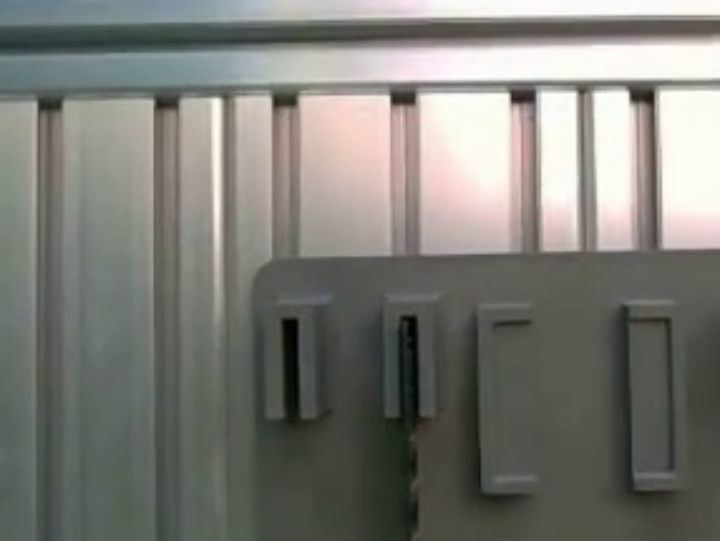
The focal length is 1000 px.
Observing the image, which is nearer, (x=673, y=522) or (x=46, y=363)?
(x=673, y=522)

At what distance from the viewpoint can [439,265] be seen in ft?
1.06

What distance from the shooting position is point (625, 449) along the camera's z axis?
0.31 metres

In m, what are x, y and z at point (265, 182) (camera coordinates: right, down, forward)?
(-0.031, -0.029, 0.337)

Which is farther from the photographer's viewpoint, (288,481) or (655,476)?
(288,481)

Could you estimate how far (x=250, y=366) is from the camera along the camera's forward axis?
1.097 ft

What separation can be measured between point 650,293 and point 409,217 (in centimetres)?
8.3

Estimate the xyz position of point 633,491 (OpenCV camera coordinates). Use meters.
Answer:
(0.088, 0.071, 0.314)

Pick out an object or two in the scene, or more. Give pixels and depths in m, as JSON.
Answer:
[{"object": "ram", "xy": [414, 524], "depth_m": 0.317}]

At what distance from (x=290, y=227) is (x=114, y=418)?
85 mm

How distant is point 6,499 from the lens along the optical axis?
342 millimetres

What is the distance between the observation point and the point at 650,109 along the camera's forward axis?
0.33 metres

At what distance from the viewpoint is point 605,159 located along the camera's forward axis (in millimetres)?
325

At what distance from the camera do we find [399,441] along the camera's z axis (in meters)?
0.32

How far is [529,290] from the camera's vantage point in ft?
1.05

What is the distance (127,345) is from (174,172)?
0.06 meters

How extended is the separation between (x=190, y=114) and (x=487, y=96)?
0.10 metres

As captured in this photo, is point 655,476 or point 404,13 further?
point 404,13
